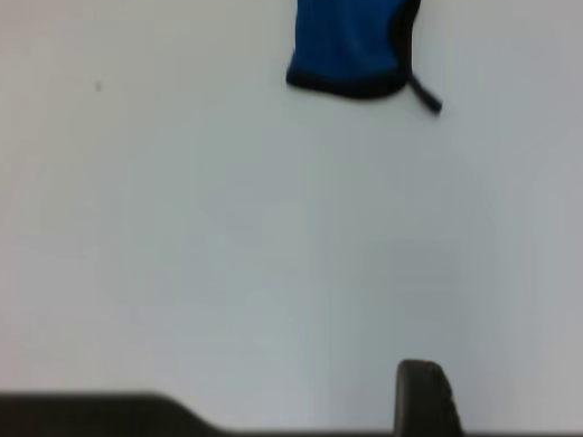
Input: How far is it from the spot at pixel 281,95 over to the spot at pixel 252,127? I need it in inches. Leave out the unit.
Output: 1.5
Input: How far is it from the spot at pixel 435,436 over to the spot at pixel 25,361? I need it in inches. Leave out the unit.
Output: 17.1
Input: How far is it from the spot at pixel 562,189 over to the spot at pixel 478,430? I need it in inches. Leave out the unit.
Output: 7.6
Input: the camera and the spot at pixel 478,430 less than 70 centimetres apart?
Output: yes
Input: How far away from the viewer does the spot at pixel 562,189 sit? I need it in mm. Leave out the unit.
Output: 518
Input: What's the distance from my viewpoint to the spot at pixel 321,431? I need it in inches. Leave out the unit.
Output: 17.7
